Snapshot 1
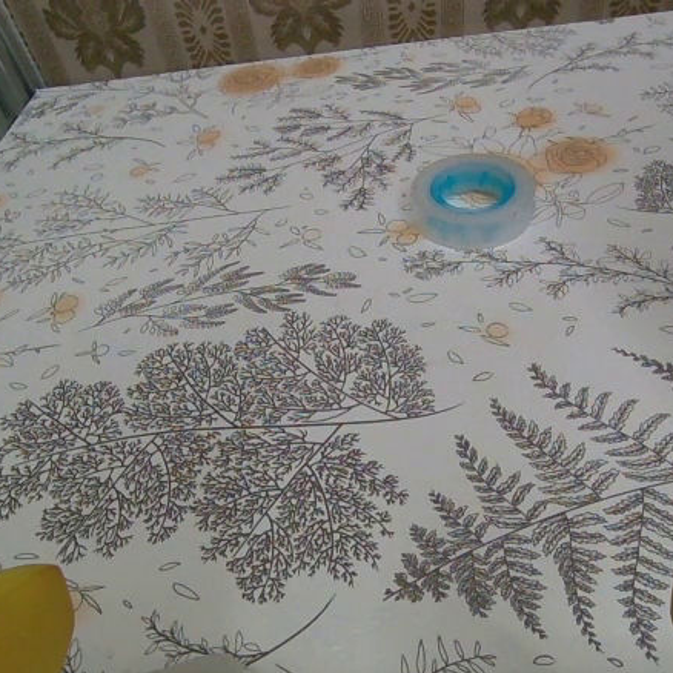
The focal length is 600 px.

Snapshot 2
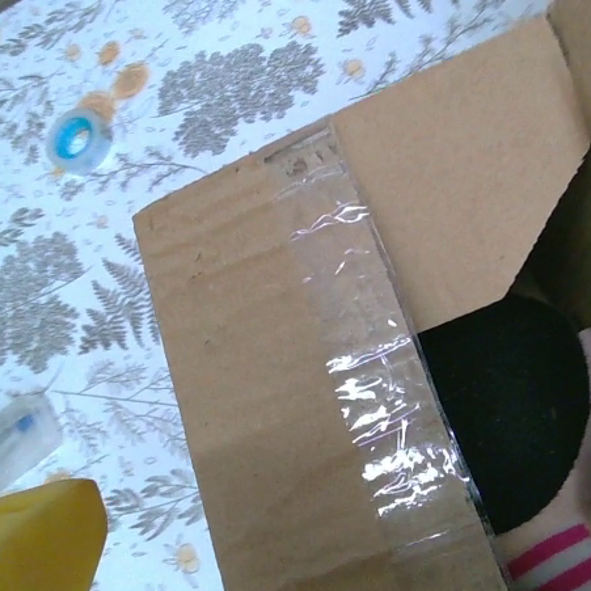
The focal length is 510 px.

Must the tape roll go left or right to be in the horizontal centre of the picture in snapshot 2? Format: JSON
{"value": "right"}
